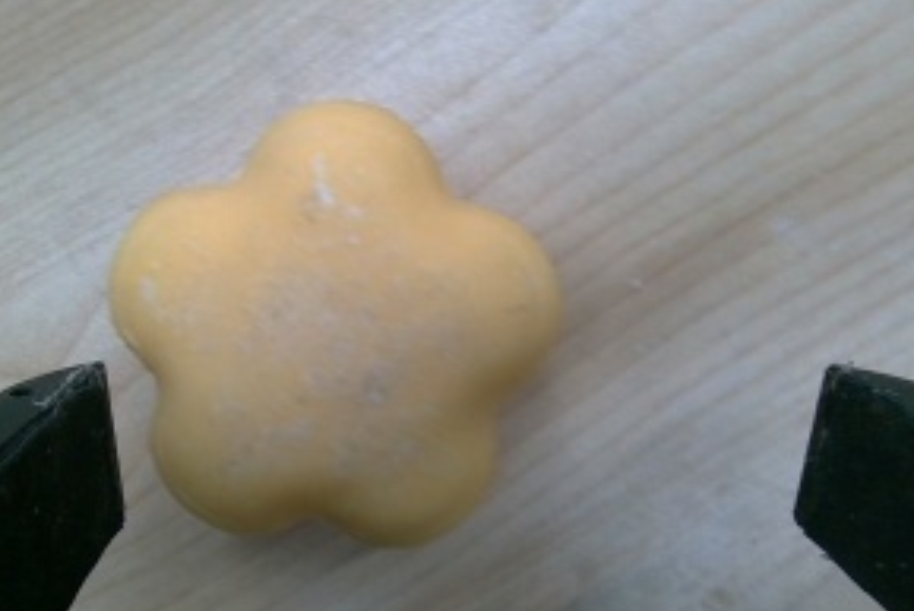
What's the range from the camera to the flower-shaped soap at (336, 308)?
I'd estimate 9.5 cm.
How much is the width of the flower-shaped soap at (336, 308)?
Close to 6.5 cm.
